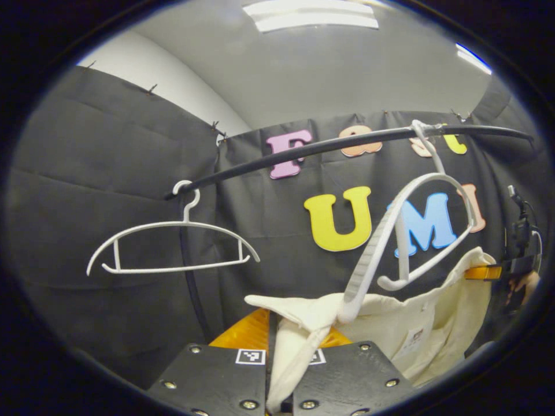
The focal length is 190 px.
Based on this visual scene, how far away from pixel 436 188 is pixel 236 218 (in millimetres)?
1113

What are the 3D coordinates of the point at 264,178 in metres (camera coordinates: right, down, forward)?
(-0.075, -0.196, 1.058)

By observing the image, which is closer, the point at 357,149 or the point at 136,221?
the point at 136,221

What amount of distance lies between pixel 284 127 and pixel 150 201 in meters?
0.96

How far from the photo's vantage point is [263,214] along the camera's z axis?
0.98 meters

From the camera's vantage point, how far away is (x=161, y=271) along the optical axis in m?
0.26

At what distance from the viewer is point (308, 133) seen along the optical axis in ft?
3.46

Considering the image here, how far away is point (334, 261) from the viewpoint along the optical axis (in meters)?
0.78

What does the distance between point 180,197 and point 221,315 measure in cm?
79.3

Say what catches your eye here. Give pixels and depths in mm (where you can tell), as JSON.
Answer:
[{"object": "cream garment", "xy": [429, 323]}, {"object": "black rail", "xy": [325, 148], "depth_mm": 244}, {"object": "black upright post", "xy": [191, 278], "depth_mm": 335}, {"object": "white hanger", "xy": [412, 231]}]

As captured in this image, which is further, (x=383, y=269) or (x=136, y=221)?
(x=383, y=269)

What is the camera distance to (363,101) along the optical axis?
181.4 centimetres

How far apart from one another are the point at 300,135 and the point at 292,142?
0.248 ft

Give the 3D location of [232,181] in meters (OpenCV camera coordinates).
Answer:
(-0.270, -0.182, 1.066)

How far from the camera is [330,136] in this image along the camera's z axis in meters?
1.00

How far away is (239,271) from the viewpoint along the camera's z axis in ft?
2.91

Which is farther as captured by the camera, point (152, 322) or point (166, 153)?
point (166, 153)

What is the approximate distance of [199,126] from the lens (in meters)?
1.10
